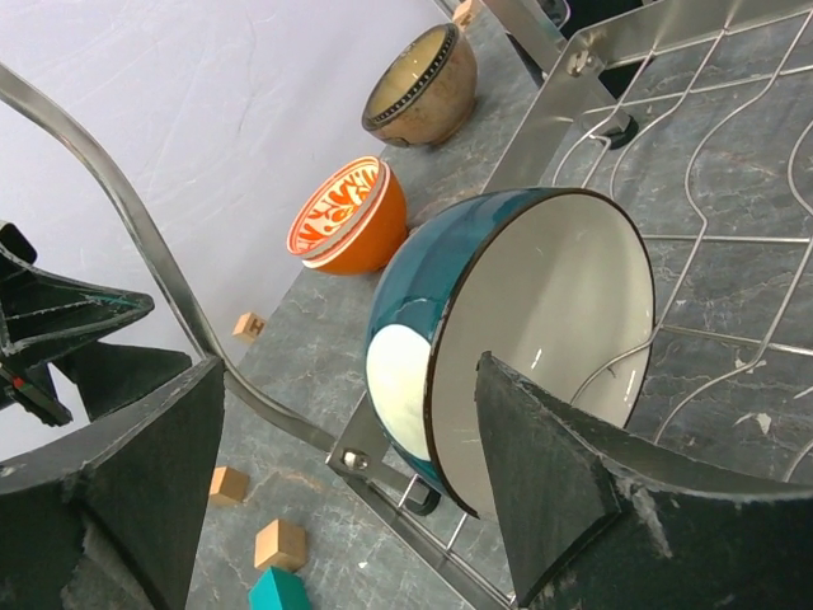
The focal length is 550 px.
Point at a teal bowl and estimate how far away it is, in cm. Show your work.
Position in the image: (525, 238)
Endpoints: (384, 428), (641, 237)
Size in the image = sqrt((641 - 384)**2 + (428 - 237)**2) = 320 px
True size ~ 11.4 cm
Depth = focal length * true size / size in the image = 550 * 11.4 / 320 = 19.6 cm
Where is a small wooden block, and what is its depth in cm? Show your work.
Position in the image: (281, 539)
Endpoints: (255, 542), (304, 546)
Size in the image = sqrt((304 - 255)**2 + (546 - 542)**2) = 49 px
True size ~ 3.4 cm
Depth = focal length * true size / size in the image = 550 * 3.4 / 49 = 38.2 cm
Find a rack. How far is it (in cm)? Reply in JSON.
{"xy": [677, 26], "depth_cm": 27.5}
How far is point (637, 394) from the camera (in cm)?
21.3
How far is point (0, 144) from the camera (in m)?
0.577
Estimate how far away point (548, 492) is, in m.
0.092
